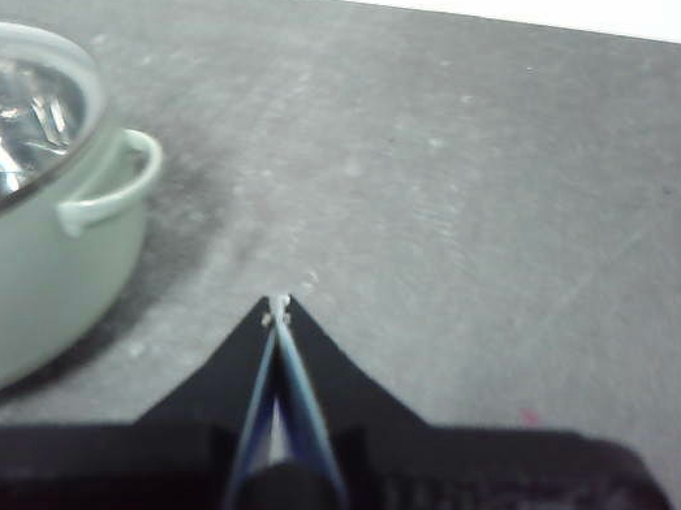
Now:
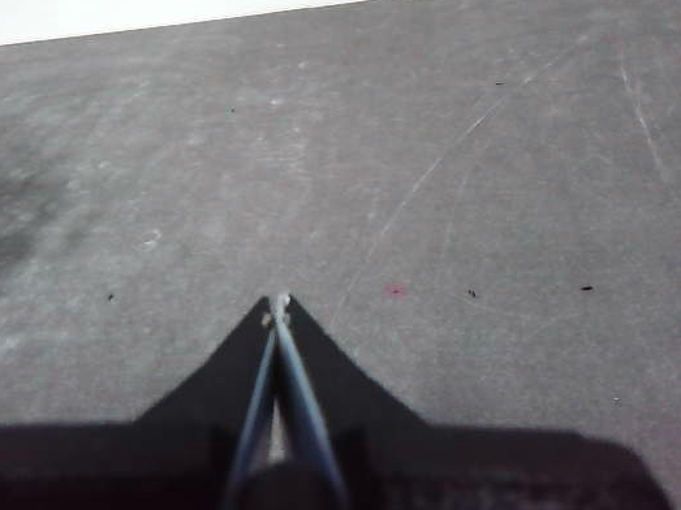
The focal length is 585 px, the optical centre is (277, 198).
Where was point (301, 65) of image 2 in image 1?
[464, 100]
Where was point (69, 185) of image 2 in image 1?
[235, 190]
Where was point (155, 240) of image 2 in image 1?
[312, 283]
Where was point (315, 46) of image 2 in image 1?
[481, 76]
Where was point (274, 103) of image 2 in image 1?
[433, 144]
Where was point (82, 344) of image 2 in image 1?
hidden
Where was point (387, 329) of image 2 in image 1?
hidden
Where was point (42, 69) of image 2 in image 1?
[206, 24]
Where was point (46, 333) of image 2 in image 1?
hidden
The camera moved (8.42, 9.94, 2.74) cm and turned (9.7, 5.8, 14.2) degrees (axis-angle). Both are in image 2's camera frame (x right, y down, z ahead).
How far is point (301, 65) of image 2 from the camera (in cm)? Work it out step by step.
Same point in image 1: (464, 100)
Lens distortion: small
With the camera's turn undone = (464, 100) rotated by (-9.7, -5.8, -14.2) degrees = (382, 166)
Shift in y = 166 - 65 = 101 px
Pixels from centre = 166 - 198 = -32 px
Depth = (focal length * move down - pixels from centre * move ahead) / shift = (585 * 9.94 - (-32) * 2.74) / 101 = (5814.9 - (-87.68)) / 101 = 5902.58 / 101 = 58.4 cm
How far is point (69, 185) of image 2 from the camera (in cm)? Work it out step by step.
Same point in image 1: (235, 190)
Lens distortion: small
With the camera's turn undone = (235, 190) rotated by (-9.7, -5.8, -14.2) degrees = (186, 308)
Shift in y = 308 - 185 = 123 px
Pixels from centre = 308 - 198 = 110 px
Depth = (focal length * move down - pixels from centre * move ahead) / shift = (585 * 9.94 - 110 * 2.74) / 123 = (5814.9 - 301.4) / 123 = 5513.5 / 123 = 44.8 cm
